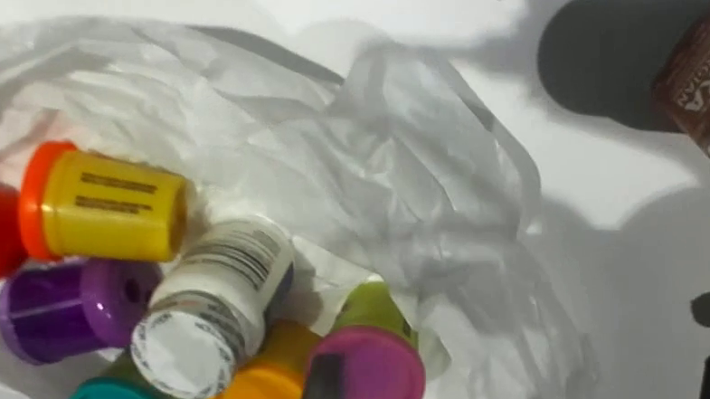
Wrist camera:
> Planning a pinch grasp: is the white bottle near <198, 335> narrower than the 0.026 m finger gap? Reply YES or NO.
NO
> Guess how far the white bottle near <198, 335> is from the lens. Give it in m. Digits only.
0.241
